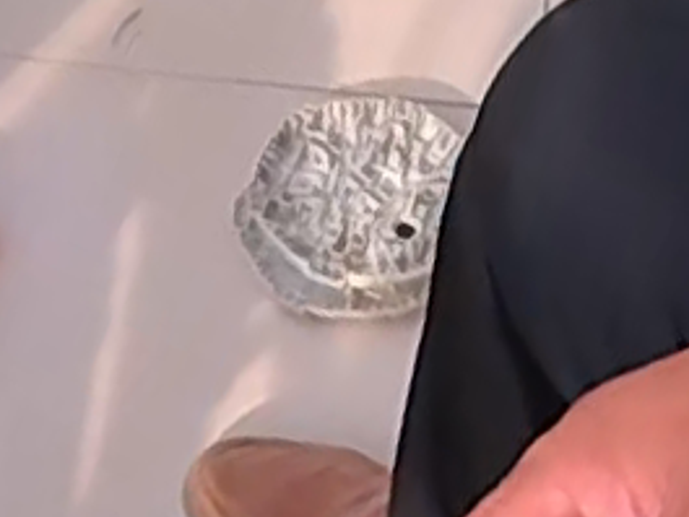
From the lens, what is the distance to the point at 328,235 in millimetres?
942

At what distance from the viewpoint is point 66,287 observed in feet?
3.142

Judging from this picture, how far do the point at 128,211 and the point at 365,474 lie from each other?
27.5cm

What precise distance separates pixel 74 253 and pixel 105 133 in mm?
114

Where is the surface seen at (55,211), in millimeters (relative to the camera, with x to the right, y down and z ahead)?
(-194, -32, 993)

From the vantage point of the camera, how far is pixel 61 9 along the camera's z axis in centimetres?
112.9

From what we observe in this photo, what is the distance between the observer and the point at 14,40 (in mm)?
1114

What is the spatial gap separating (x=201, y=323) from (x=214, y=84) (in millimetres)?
232

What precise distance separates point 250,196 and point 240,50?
0.201 metres

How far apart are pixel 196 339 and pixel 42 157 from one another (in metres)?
0.188

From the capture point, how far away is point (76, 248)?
980 millimetres

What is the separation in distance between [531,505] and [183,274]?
67.3cm

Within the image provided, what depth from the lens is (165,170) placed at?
1038mm

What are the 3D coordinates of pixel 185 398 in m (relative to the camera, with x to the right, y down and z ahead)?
(-0.098, 0.086, 0.919)

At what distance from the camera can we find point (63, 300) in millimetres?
953

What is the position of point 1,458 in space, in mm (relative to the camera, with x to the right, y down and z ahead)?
(-204, 118, 894)

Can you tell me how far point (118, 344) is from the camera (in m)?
0.942

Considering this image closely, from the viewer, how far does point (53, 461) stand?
0.897m
